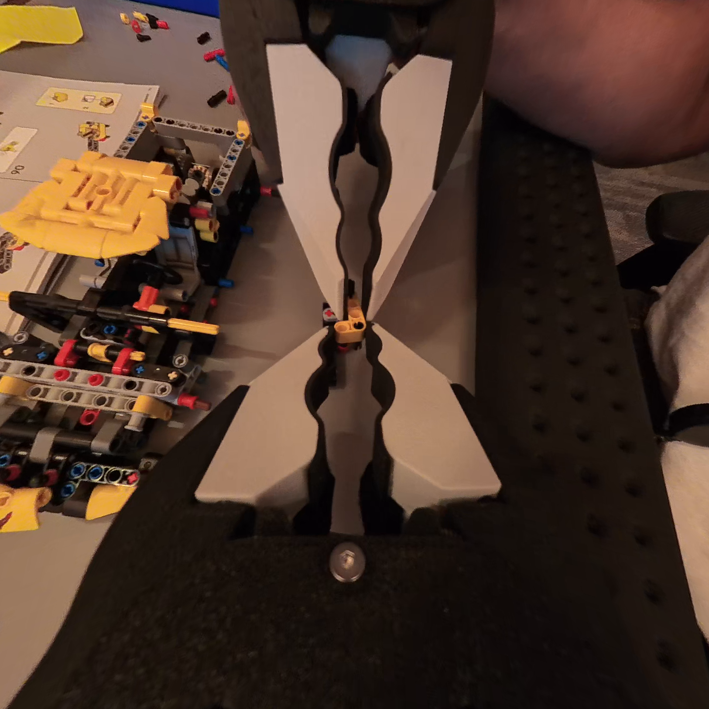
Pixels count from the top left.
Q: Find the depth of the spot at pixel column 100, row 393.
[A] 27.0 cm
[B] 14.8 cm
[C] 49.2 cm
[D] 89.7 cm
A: B
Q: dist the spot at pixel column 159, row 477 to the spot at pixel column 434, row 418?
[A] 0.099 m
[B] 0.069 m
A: B
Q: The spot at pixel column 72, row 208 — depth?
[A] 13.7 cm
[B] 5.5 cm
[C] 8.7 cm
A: A
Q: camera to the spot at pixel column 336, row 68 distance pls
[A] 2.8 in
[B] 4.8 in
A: B
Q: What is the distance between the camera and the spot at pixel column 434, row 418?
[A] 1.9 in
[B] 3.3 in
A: B
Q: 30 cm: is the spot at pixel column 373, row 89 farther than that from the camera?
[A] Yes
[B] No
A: B
